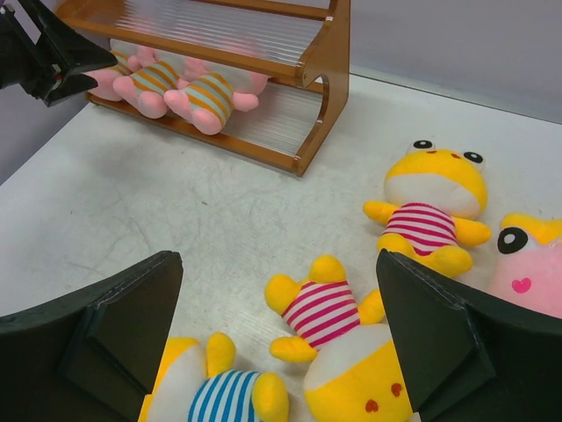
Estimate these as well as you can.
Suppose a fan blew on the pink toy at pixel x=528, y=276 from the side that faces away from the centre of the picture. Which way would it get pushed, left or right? left
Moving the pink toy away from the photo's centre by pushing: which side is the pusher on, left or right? left
